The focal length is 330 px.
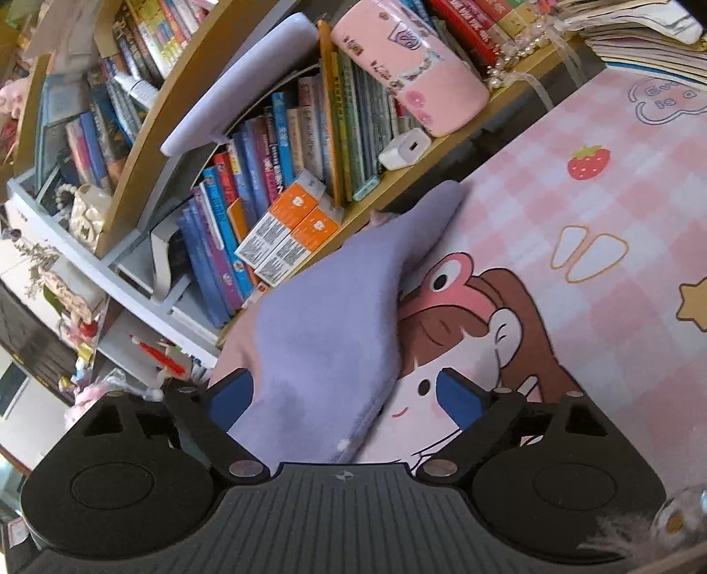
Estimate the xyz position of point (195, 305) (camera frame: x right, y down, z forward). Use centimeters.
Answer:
(-29.2, 2.3, 61.6)

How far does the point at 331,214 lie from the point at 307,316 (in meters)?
0.16

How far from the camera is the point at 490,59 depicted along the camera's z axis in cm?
28.9

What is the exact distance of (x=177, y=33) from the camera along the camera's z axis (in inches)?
12.06

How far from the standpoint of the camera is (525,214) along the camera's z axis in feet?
0.67

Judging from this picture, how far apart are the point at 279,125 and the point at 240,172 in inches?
3.87

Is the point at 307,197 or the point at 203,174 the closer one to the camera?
the point at 307,197

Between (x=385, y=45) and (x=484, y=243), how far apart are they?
8.40 inches

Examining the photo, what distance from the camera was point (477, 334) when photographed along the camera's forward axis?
0.18m

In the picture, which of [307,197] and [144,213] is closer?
[307,197]

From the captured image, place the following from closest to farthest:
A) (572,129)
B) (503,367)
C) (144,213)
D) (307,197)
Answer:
(503,367), (572,129), (307,197), (144,213)

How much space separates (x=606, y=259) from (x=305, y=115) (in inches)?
15.18

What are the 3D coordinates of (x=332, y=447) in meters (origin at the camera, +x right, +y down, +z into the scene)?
(-0.006, 0.098, 0.196)

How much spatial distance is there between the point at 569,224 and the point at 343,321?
0.603 feet

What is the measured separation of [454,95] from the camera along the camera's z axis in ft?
0.89

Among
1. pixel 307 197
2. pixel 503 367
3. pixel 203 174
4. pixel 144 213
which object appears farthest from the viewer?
pixel 144 213

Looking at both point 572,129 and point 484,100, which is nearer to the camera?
point 572,129

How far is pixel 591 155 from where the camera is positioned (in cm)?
17.2

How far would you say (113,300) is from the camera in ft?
2.21

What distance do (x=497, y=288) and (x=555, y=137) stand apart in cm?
16.4

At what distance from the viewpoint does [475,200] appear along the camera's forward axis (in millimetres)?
274

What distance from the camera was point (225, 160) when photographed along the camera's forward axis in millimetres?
434

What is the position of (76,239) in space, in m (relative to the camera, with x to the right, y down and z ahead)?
(-0.494, -0.102, 0.463)
